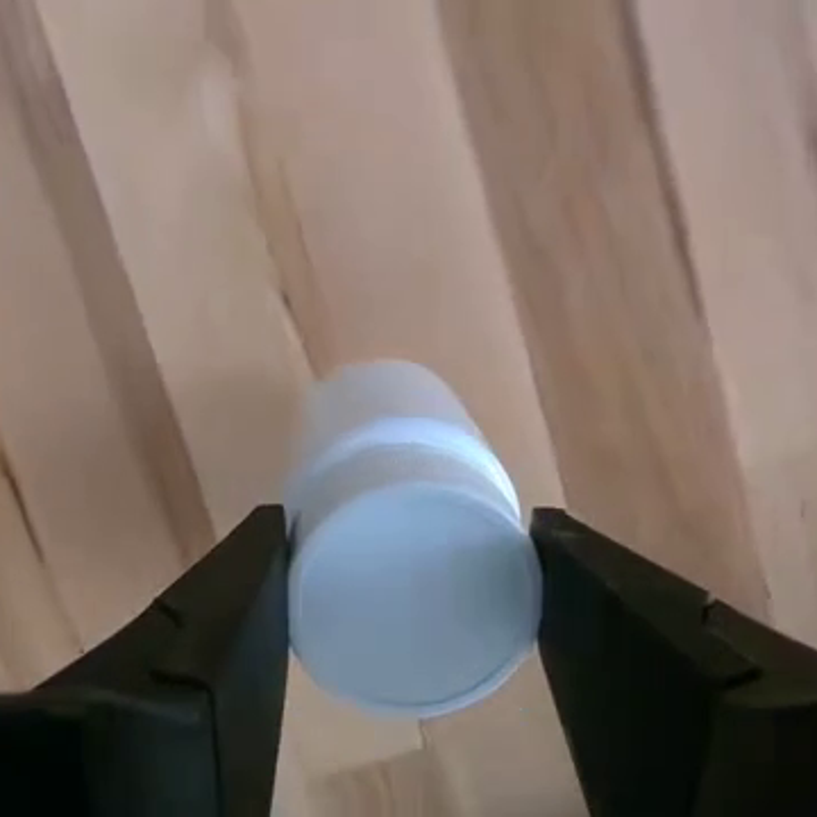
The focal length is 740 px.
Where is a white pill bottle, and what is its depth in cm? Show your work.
Pixel: (396, 511)
Endpoints: (293, 544), (526, 534)
Size in the image = sqrt((526 - 293)^2 + (544 - 534)^2) = 233 px
Actual size ≈ 3.0 cm
Distance = focal length * actual size / size in the image = 740 * 3.0 / 233 = 9.5 cm
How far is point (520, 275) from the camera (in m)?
0.181
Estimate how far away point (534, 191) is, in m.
0.177
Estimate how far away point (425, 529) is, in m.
0.094
